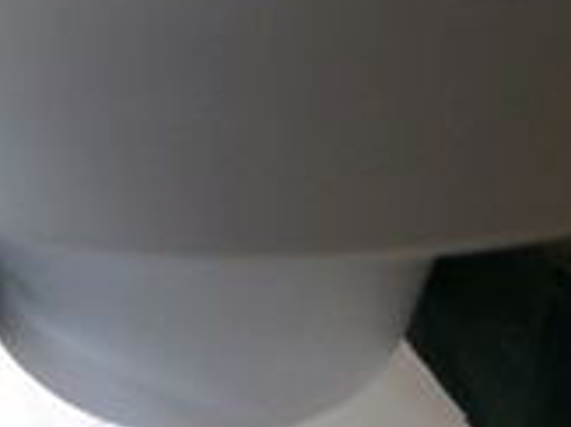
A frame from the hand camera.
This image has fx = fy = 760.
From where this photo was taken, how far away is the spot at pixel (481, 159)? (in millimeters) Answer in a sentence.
Seen from the camera, the spot at pixel (481, 159) lies at a depth of 46 mm.
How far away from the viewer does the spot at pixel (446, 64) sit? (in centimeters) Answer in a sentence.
From the lens, the spot at pixel (446, 64) is about 4.8 cm away.
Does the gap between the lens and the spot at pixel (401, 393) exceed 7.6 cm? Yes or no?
Yes.
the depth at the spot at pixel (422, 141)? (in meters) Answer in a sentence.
The estimated depth of the spot at pixel (422, 141) from the camera is 0.044 m.
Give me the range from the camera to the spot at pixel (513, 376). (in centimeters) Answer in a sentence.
In camera coordinates, the spot at pixel (513, 376) has a depth of 8.1 cm.
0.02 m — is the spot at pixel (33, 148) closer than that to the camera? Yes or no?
No.
